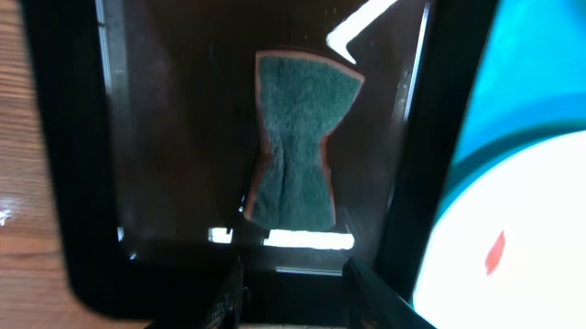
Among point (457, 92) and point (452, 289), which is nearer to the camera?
point (457, 92)

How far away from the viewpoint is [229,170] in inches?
7.04

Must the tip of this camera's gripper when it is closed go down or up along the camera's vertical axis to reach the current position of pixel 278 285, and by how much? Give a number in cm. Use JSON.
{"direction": "down", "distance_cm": 4.7}

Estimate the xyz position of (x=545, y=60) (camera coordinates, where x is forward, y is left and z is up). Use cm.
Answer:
(16.3, -13.9, 5.8)

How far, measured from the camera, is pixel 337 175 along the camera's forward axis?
182 mm

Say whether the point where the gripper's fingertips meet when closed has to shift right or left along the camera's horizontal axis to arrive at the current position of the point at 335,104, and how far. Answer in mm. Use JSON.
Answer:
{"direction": "right", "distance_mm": 20}

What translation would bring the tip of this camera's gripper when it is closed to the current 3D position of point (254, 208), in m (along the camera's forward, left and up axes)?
(0.068, 0.021, 0.010)

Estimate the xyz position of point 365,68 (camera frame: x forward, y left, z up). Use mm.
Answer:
(162, -39, 53)

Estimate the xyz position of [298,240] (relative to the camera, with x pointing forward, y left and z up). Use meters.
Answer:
(0.197, -0.002, -0.050)

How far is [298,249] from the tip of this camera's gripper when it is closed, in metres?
0.11

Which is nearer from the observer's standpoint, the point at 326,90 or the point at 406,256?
the point at 326,90

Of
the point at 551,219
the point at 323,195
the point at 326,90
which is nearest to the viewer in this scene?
the point at 326,90

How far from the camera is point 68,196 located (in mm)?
144

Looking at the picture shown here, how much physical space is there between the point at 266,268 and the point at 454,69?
163 millimetres

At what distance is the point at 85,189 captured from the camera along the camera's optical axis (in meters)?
0.16

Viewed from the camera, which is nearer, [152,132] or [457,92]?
[457,92]

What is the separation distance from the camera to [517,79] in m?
0.17

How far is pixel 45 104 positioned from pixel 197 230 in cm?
10.5

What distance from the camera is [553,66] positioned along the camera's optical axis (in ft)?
0.54

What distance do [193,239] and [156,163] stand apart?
0.06 metres

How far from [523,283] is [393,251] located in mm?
108

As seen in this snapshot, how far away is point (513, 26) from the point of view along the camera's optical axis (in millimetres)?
156

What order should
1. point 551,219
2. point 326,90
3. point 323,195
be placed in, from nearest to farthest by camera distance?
1. point 326,90
2. point 323,195
3. point 551,219

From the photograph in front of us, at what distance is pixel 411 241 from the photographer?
0.562 ft

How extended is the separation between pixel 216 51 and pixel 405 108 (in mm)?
109

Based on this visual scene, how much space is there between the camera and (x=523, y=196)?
0.19 meters

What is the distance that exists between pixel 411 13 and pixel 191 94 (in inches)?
4.89
